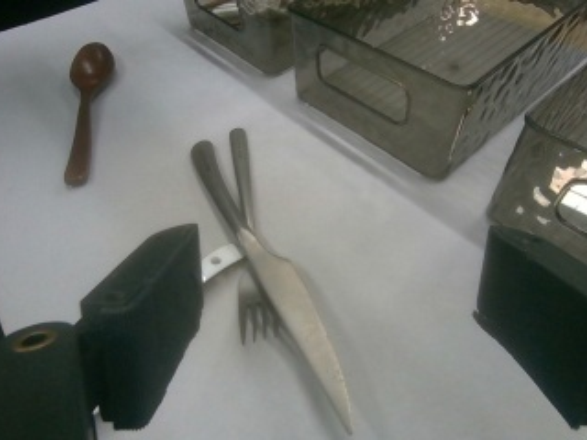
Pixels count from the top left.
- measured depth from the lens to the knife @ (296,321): 20.3 centimetres
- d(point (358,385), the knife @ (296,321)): 4.4 centimetres
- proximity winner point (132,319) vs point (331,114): Point (132,319)
